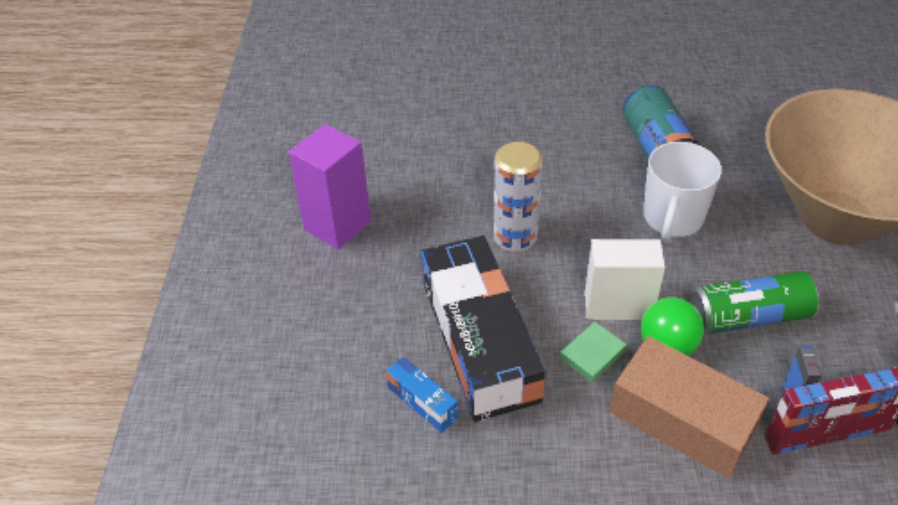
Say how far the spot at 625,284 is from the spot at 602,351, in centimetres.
7.6

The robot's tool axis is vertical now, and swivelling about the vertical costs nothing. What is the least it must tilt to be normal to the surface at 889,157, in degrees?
58

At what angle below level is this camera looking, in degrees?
48

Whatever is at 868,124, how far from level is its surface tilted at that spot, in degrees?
59

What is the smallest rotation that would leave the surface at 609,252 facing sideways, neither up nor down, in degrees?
90

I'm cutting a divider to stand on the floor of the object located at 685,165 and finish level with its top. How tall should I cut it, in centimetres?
8.1

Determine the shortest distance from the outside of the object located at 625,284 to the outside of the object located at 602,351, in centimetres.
1.2

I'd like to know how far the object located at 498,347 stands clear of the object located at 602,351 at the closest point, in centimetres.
3.8

